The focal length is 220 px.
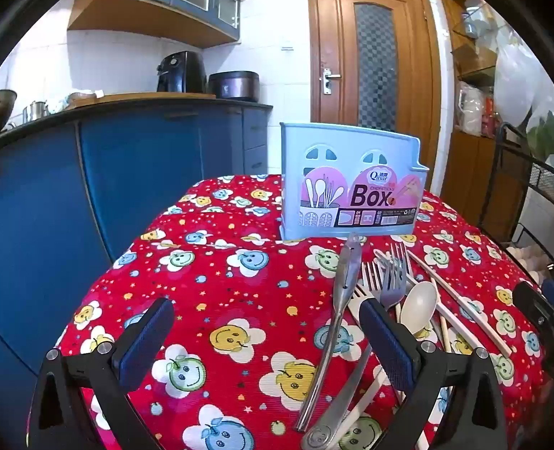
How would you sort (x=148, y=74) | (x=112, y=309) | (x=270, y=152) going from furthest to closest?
(x=270, y=152), (x=148, y=74), (x=112, y=309)

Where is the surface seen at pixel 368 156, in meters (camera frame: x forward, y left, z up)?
(0.213, -0.096, 0.073)

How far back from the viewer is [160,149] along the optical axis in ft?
1.871

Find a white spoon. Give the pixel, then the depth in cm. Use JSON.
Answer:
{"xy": [418, 305], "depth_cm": 14.3}

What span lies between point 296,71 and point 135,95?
44.95 inches

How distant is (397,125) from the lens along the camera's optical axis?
1161mm

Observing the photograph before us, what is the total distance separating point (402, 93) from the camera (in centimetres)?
105.2

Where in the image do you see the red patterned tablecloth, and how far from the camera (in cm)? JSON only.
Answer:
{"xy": [236, 283], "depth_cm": 19.1}

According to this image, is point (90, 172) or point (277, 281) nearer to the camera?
point (277, 281)

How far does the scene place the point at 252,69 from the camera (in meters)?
1.245

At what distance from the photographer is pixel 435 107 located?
39.61 inches

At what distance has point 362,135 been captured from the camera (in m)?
0.202

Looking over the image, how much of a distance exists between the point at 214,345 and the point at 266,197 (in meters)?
0.299

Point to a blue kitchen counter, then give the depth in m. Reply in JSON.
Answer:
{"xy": [130, 162], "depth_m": 0.467}

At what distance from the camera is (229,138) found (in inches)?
37.93

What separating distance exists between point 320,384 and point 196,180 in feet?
2.600

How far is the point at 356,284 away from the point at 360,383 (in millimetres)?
96

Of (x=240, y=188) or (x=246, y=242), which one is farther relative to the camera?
(x=240, y=188)

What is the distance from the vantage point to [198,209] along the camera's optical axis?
361 millimetres

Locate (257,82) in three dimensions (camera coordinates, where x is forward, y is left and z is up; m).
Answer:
(1.129, 0.110, 0.854)
